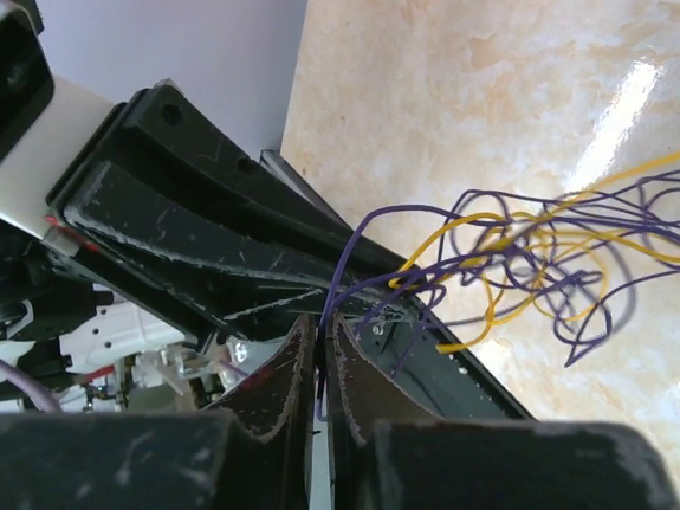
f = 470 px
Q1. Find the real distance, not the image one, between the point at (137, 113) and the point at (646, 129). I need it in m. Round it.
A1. 0.31 meters.

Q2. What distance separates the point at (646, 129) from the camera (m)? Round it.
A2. 0.30 meters.

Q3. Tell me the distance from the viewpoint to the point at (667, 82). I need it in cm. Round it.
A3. 29 centimeters.

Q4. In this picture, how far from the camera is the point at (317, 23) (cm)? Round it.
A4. 61 centimeters.

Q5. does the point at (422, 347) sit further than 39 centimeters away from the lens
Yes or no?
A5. Yes.

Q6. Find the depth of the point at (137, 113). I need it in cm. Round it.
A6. 16 centimeters.

